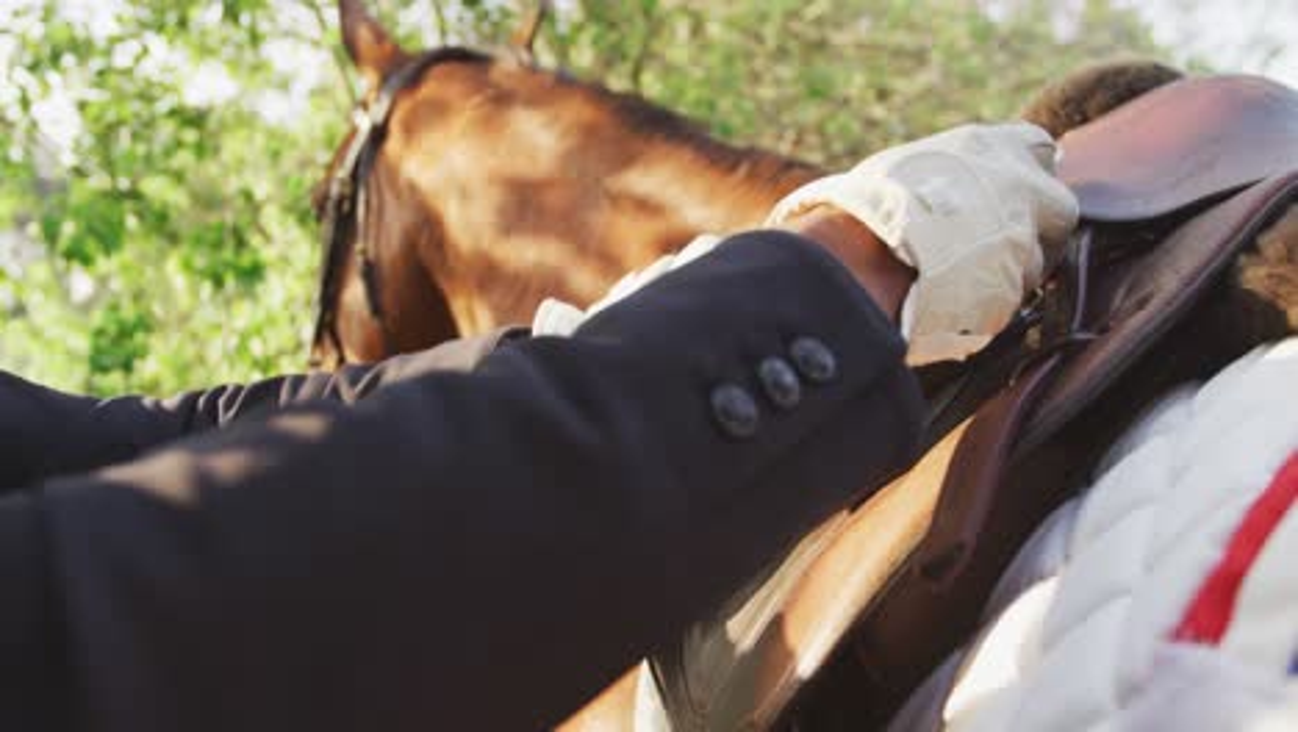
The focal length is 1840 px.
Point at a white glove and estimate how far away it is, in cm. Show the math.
Pixel: (958, 225)
Opposite edges: (783, 201), (1063, 242)
Size in the image = sqrt((1063 - 783)^2 + (242 - 201)^2) = 283 px
True size ≈ 14.0 cm
Distance from the camera = focal length * true size / size in the image = 1840 * 14.0 / 283 = 91.0 cm
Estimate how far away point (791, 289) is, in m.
0.796
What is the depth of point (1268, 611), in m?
0.731
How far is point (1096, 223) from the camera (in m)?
0.995
